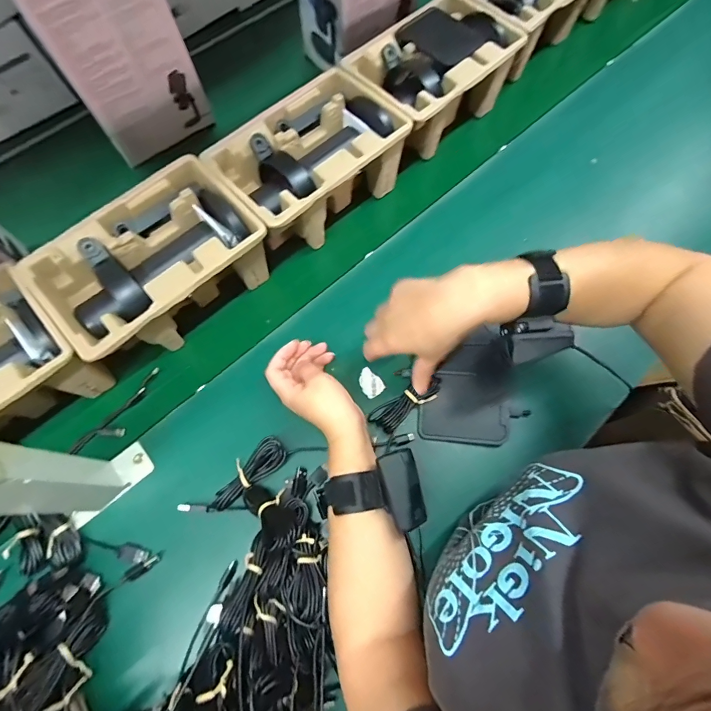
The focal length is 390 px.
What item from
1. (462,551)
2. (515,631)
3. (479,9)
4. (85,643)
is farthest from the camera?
(479,9)

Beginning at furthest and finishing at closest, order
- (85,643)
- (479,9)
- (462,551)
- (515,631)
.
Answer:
(479,9)
(85,643)
(462,551)
(515,631)

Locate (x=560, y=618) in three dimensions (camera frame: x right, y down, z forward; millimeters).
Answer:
(117, 151, 225)

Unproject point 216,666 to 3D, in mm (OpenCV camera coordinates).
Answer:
(-117, 262, 331)

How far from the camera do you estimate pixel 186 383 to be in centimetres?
53.6

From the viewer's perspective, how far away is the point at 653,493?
0.247 metres

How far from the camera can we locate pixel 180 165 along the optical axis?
457 mm

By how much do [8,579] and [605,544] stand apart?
54.7cm

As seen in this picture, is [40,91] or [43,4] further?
[40,91]

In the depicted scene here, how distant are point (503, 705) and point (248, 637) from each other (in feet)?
0.767

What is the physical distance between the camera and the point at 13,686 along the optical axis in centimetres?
30.4

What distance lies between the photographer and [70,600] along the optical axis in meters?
0.376

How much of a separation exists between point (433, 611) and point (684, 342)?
0.286 m

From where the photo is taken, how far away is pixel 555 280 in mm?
323

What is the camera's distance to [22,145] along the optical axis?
25.08 inches

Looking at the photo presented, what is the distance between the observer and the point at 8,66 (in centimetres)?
54.6

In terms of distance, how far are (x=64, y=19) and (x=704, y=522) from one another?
0.717 m

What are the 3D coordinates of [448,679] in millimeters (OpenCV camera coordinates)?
(57, 199, 242)

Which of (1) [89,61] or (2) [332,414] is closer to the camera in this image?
(2) [332,414]

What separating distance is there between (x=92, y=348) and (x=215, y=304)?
17.2 cm

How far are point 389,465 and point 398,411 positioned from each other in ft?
0.301

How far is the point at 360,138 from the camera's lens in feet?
1.555
